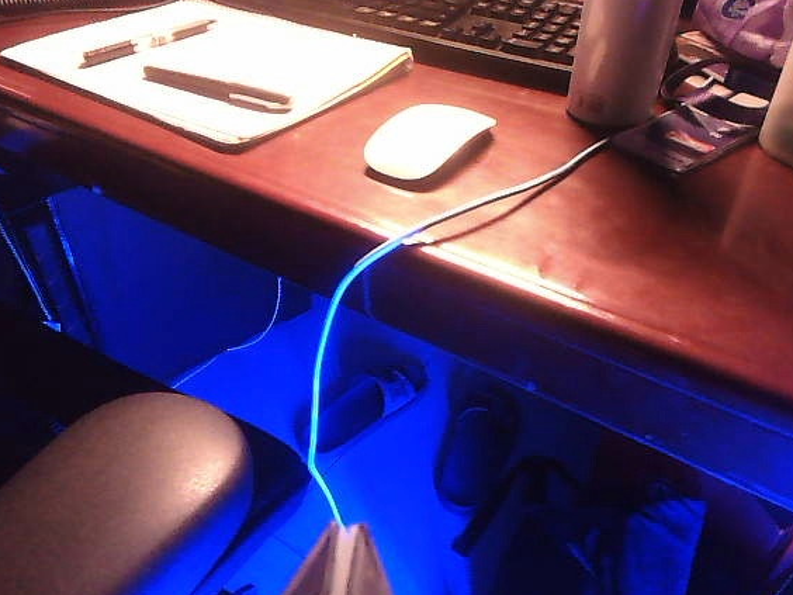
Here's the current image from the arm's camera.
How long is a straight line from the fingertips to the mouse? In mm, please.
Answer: Approximately 353 millimetres.
